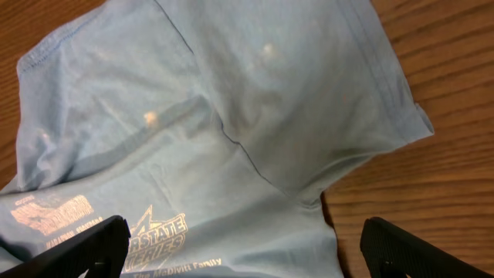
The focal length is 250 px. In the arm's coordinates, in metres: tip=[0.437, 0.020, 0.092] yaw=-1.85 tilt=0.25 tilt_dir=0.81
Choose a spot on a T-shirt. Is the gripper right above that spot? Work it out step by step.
T-shirt: at (206, 105)
Where the gripper would land: (275, 145)
Error right in the picture ≈ -0.054 m
Error up in the picture ≈ 0.027 m
Picture right, in the arm's axes = (cos(yaw), sin(yaw)) = (cos(-1.85), sin(-1.85)) = (-0.276, -0.961)
Picture up, in the arm's axes = (-sin(yaw), cos(yaw)) = (0.961, -0.276)
Move = error right · picture right + error up · picture up = -0.054 · (-0.276, -0.961) + 0.027 · (0.961, -0.276) = (0.041, 0.044) m
Goal = tip + move = (0.437, 0.020) + (0.041, 0.044) = (0.478, 0.064) m
Length of the move = √(0.041² + 0.044²) = 0.060 m
Lined up (within 0.02 m)? 0.060 ≥ 0.02, so no
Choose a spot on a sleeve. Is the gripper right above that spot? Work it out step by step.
Sleeve: at (309, 95)
Where the gripper would land: (275, 145)
Error right in the picture ≈ 0.022 m
Error up in the picture ≈ 0.038 m
Picture right, in the arm's axes = (cos(yaw), sin(yaw)) = (cos(-1.85), sin(-1.85)) = (-0.276, -0.961)
Picture up, in the arm's axes = (-sin(yaw), cos(yaw)) = (0.961, -0.276)
Move = error right · picture right + error up · picture up = 0.022 · (-0.276, -0.961) + 0.038 · (0.961, -0.276) = (0.030, -0.032) m
Goal = tip + move = (0.437, 0.020) + (0.030, -0.032) = (0.467, -0.012) m
Length of the move = √(0.030² + (-0.032)²) = 0.044 m
Lined up (within 0.02 m)? 0.044 ≥ 0.02, so no
